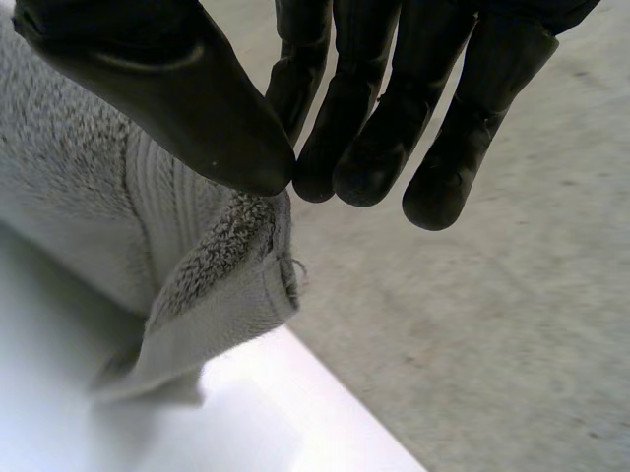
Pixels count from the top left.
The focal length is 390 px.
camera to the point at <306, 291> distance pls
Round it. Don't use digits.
Twenty-six inches
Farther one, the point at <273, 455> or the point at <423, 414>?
The point at <423, 414>
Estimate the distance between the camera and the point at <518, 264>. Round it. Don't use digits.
Twenty-one inches
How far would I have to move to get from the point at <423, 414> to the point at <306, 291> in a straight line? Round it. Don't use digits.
Ten inches
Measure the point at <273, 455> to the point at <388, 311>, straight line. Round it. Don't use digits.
Eleven inches
